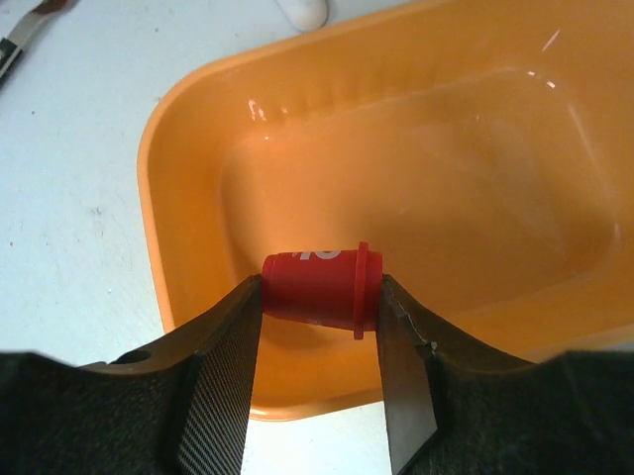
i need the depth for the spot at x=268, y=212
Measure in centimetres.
Along the camera's viewing axis, the spot at x=268, y=212 is 23.4 centimetres out.
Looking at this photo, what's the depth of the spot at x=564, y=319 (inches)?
Relative to the camera, the spot at x=564, y=319 sits at a depth of 7.0 inches.
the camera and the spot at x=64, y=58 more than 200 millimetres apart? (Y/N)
Y
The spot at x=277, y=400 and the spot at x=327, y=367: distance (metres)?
The segment joining the spot at x=277, y=400 and the spot at x=327, y=367 has a length of 0.040 metres.
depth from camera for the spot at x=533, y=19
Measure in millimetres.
In camera coordinates, the spot at x=533, y=19 has a depth of 193 millimetres.
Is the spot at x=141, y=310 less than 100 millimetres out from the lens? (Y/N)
N
